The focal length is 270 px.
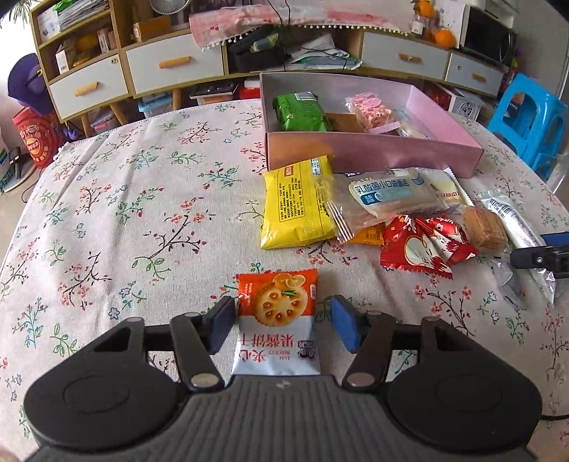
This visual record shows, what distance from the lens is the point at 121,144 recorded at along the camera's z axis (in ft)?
0.978

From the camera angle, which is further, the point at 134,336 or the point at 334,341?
the point at 334,341

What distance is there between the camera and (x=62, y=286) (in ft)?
0.541

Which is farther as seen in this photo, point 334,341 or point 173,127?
point 173,127

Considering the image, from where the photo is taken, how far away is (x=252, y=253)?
0.189 metres

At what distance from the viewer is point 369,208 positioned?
6.78 inches

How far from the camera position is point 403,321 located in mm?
155

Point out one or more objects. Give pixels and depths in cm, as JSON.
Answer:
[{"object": "counter", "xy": [142, 213], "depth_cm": 21.5}, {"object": "jam biscuit packet", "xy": [276, 320], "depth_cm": 14.2}, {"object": "pink box", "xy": [373, 156], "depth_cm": 23.6}]

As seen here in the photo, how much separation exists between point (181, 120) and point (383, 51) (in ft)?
3.219

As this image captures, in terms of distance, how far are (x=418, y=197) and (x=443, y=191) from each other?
2.37 inches

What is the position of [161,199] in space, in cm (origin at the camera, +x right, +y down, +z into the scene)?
(-11.2, -3.9, 22.5)

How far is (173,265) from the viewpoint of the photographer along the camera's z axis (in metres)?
0.183

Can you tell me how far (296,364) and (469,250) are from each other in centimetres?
14.1

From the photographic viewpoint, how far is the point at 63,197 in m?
0.237

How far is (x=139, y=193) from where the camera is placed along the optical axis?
0.231 meters

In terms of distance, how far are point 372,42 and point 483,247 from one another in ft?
3.399

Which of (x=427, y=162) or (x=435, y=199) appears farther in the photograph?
(x=427, y=162)

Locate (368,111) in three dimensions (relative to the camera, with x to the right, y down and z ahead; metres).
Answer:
(0.107, -0.162, 0.290)
